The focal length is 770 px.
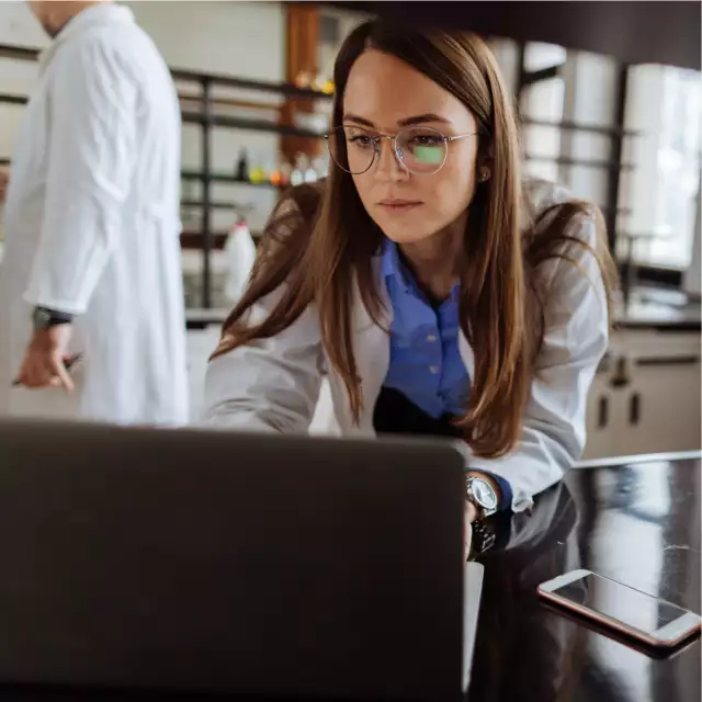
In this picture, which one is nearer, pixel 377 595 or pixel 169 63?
pixel 377 595

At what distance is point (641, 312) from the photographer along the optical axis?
2.69 meters

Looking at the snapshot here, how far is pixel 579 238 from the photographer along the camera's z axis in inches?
41.7

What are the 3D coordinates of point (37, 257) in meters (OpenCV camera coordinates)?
(-0.58, -0.17, 1.43)

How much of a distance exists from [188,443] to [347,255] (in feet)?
2.12

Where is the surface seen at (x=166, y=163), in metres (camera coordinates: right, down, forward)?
(-0.38, -0.38, 1.56)

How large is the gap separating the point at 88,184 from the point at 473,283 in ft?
2.60

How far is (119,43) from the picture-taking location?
4.69 ft

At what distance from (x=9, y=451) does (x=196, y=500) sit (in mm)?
107

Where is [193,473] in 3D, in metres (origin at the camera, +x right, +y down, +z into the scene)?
(-0.09, 0.07, 0.42)

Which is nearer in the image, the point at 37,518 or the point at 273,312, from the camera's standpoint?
the point at 37,518

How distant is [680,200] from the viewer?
3.13 meters

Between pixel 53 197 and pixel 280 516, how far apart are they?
1175 millimetres

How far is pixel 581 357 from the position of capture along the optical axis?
1.05m

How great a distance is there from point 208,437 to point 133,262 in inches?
48.5

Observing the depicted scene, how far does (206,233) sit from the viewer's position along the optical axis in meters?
2.35

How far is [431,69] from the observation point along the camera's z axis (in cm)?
84

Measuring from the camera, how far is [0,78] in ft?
6.59

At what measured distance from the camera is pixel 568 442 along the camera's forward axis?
1003 millimetres

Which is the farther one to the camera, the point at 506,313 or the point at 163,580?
the point at 506,313

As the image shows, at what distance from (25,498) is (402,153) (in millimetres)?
575

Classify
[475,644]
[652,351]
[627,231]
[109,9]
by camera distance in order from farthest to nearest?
[627,231] → [652,351] → [109,9] → [475,644]

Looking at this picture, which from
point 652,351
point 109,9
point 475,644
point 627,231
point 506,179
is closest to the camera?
point 475,644
